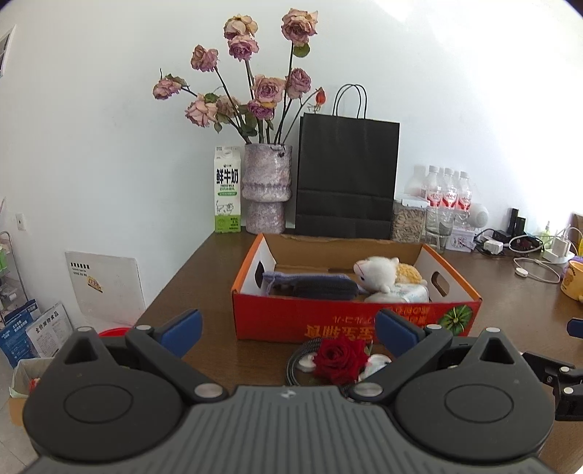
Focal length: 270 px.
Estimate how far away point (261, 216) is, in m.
0.713
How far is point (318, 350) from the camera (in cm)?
27.1
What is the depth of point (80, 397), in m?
0.044
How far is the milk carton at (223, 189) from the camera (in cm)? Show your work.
Real size: about 7.1 cm
Edge pixels: (214, 189), (240, 189)
Size in the image = 240 - 214 = 26 px
Depth = focal length * real size / size in the image = 270 * 7.1 / 26 = 73.7 cm
